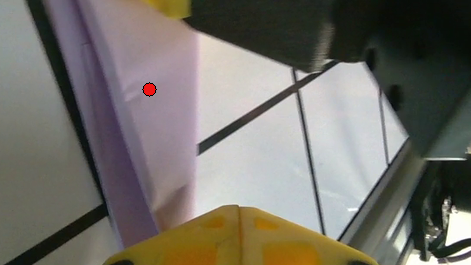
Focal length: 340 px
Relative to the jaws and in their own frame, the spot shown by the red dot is 0.026 m to the left, 0.029 m up and 0.026 m forward.
